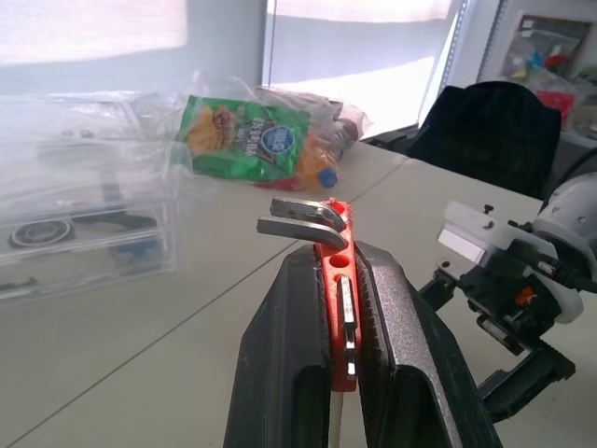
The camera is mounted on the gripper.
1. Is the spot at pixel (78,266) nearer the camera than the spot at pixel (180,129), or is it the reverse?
the spot at pixel (78,266)
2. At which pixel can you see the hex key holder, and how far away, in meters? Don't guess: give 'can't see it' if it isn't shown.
(337,279), 0.078m
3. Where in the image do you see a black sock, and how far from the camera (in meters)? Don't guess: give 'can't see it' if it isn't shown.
can't see it
